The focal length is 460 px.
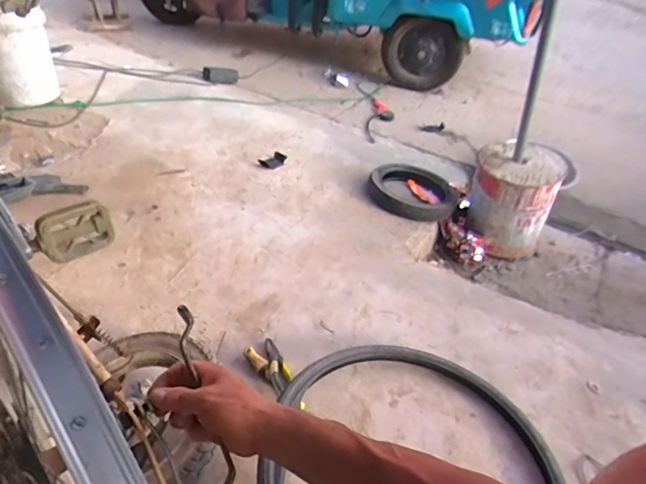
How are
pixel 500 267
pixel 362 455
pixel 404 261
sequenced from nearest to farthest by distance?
pixel 362 455
pixel 404 261
pixel 500 267

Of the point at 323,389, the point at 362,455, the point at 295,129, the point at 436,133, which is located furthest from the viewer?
the point at 436,133

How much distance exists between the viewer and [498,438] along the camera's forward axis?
3.245ft

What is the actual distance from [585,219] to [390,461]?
83.85 inches

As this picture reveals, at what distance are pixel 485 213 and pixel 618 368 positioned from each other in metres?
0.667

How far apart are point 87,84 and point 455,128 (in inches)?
74.15

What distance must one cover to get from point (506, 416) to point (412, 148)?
1.601 metres

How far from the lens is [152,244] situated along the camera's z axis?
1.392m

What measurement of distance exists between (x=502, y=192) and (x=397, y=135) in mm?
1005

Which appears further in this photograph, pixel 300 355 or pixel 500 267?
pixel 500 267

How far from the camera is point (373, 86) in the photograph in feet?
9.252

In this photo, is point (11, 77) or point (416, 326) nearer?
point (416, 326)

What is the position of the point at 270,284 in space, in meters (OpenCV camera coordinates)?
(-0.144, 0.116, 1.278)

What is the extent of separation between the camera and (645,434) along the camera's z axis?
1018mm

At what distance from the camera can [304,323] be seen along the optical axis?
118.5 cm

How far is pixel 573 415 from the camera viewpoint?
1.044 metres

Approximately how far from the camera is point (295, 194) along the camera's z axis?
172.2cm

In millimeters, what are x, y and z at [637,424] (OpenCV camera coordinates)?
(708, 411, 1039)

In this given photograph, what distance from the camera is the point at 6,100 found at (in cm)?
195.7

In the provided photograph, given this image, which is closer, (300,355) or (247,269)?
(300,355)

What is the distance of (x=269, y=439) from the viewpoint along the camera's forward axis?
45.7 centimetres

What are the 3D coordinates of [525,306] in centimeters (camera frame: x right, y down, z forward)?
(63.8, 20.1, 145.2)

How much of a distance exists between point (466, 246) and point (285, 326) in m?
0.852
